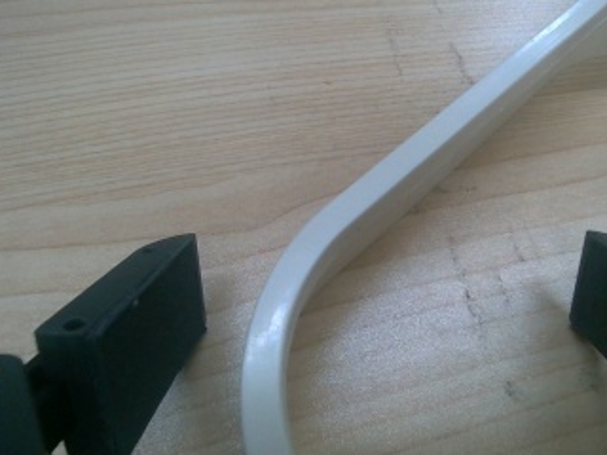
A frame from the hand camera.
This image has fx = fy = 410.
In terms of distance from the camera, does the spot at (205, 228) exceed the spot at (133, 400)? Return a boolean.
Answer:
true
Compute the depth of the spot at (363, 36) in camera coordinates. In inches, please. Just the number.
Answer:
5.6
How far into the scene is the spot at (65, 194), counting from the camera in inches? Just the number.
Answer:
4.8
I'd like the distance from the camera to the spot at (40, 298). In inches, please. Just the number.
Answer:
4.3
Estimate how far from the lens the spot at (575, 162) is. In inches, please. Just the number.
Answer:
4.4
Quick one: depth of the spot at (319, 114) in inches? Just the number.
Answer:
5.1
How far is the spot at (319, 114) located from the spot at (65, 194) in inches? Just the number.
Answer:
3.0
